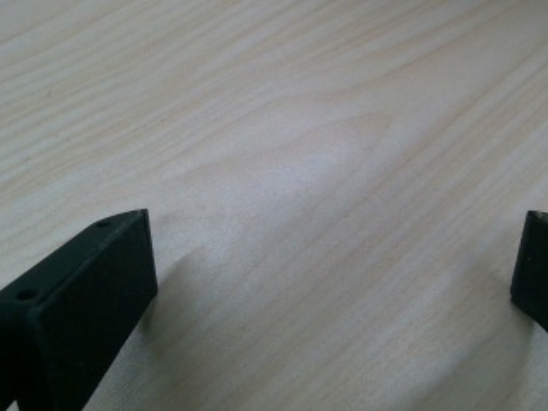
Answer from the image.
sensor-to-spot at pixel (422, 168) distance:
111 mm.
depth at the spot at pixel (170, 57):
140 mm.
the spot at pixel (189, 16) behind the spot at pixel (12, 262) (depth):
42 mm.
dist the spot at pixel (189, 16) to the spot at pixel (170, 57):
23 mm.
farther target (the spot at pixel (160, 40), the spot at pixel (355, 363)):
The spot at pixel (160, 40).
